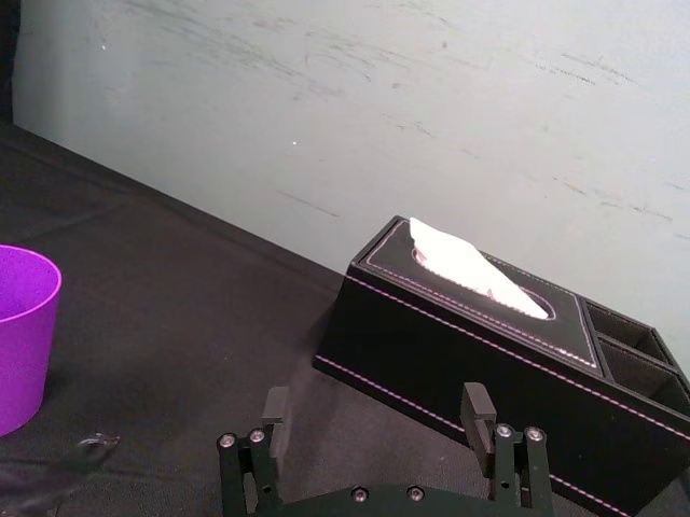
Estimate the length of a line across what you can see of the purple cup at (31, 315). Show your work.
Actual size ≈ 8.7 cm
Edge pixels: (31, 251), (31, 418)
Size in the image = 418 − 251 = 167 px
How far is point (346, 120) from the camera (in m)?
0.653
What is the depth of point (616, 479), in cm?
27.1
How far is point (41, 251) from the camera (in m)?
0.339
